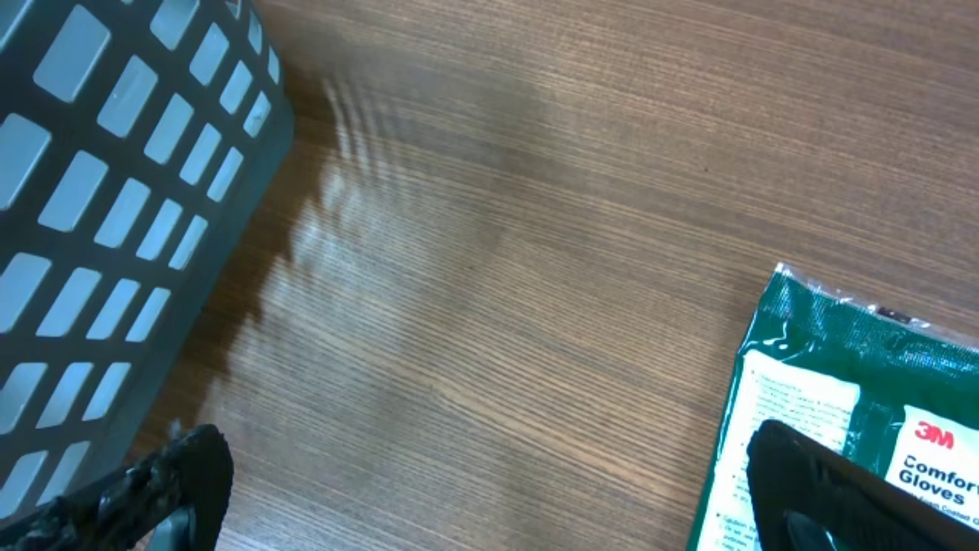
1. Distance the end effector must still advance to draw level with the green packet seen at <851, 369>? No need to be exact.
About 121 millimetres.
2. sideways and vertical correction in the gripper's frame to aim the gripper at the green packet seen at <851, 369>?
172 millimetres right / 71 millimetres down.
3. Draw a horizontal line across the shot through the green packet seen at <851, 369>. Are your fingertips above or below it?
Below.
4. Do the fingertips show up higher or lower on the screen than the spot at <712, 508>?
Higher.
